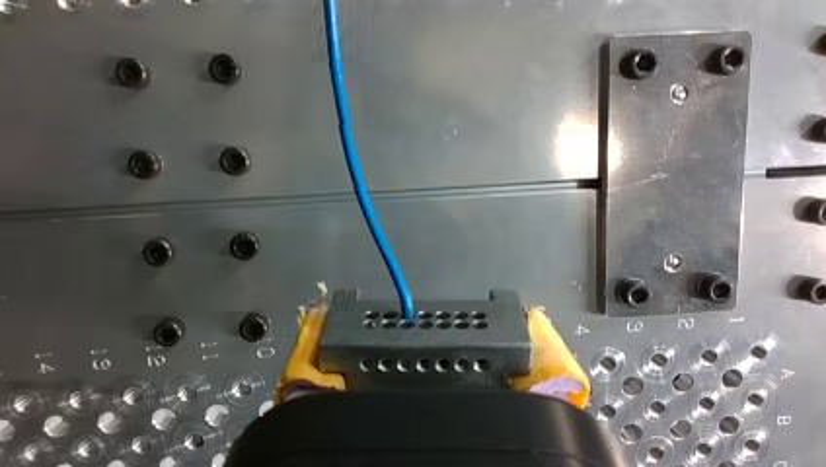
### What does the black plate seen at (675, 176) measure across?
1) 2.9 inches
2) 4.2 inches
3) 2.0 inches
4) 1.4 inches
3)

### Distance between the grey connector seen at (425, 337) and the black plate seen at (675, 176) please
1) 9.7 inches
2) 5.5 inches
2)

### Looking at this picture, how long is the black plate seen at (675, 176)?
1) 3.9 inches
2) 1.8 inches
1)

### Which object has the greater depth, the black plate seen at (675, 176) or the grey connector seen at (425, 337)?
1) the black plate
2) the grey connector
1)

